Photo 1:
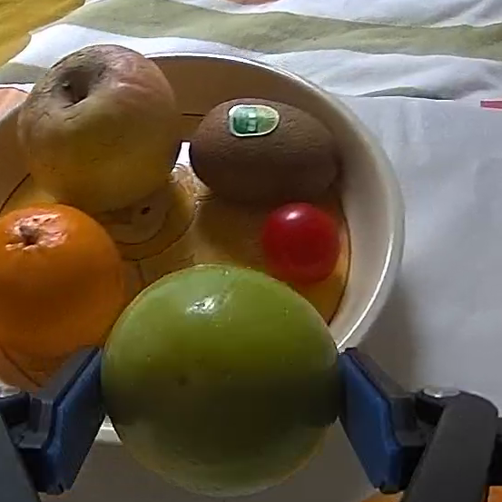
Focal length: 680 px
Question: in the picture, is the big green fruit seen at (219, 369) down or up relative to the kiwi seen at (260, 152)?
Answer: down

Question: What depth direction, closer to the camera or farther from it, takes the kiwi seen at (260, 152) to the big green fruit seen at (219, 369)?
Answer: closer

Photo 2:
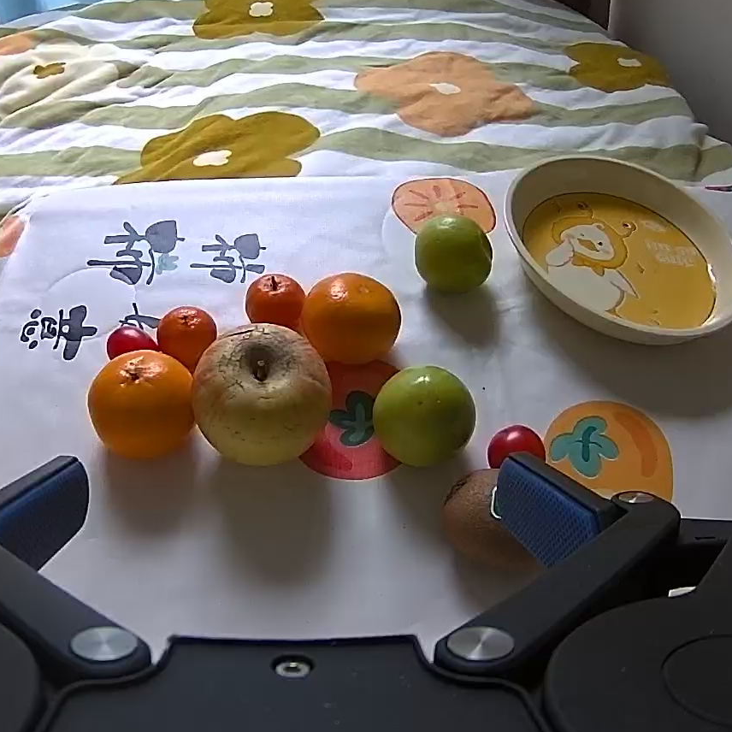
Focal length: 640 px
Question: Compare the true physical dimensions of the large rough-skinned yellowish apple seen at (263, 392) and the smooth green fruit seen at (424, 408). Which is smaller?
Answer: the smooth green fruit

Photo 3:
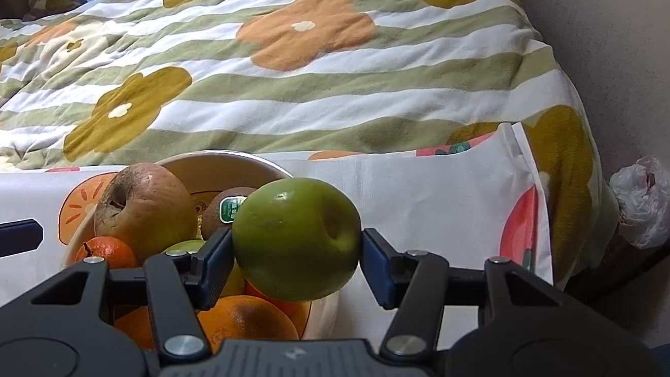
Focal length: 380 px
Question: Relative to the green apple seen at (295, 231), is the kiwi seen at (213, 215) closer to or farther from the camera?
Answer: farther

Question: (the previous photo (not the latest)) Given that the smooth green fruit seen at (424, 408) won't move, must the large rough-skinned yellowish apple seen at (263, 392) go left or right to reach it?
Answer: right

